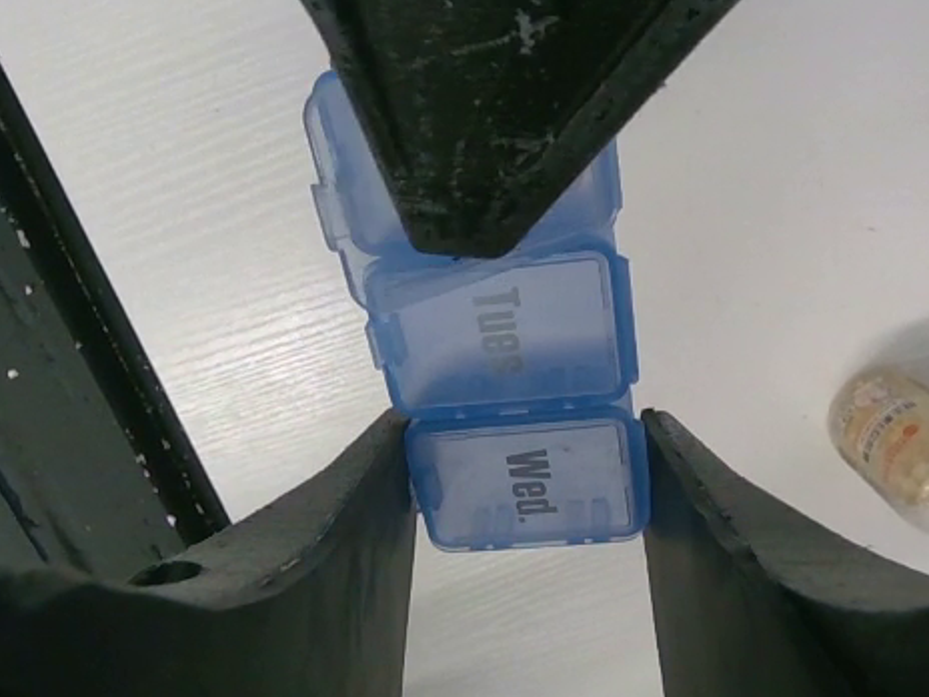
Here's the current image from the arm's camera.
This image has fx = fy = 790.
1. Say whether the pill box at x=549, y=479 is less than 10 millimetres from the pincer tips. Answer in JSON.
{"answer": false}
